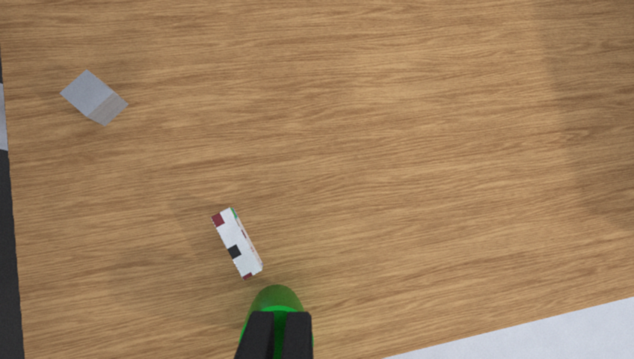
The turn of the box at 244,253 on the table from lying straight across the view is 61 degrees.
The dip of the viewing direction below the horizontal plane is 80 degrees.
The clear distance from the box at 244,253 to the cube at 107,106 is 7 inches.
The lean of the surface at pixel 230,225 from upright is 90 degrees.
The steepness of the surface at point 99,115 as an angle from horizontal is 90 degrees.
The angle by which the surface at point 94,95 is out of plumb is 90 degrees.
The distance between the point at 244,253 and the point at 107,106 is 9 inches.
